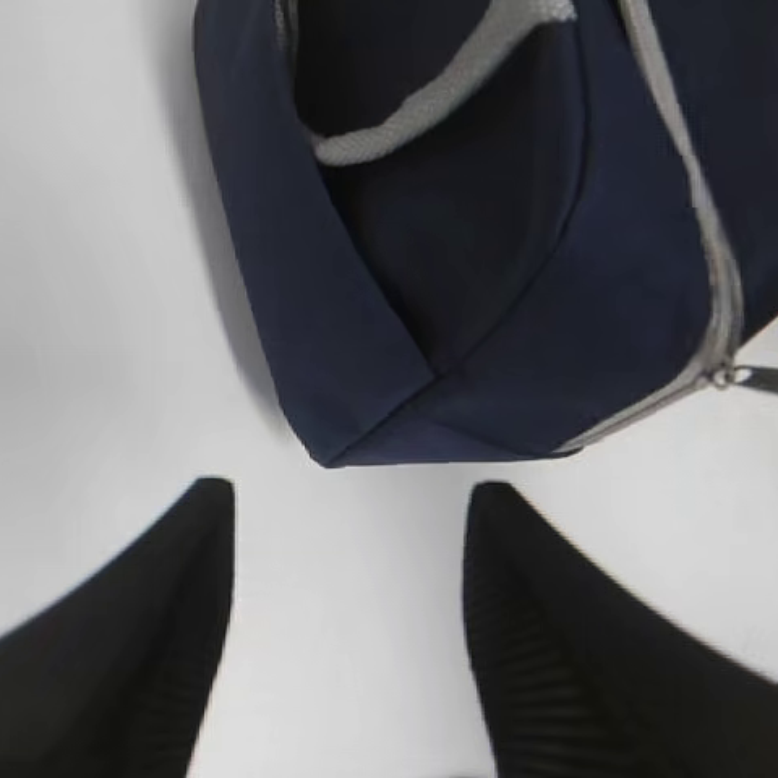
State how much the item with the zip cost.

Can't tell from the photo.

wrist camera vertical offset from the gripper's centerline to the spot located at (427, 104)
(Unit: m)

0.060 m up.

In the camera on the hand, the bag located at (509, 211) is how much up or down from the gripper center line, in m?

0.037 m up.

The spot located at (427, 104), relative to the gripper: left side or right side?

Right.

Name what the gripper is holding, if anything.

Nothing; there's an empty gap between its fingers.

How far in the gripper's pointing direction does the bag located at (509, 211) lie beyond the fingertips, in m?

0.097 m.

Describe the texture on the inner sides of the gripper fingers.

The inner sides of the black fingers have a row of fine parallel ridges.

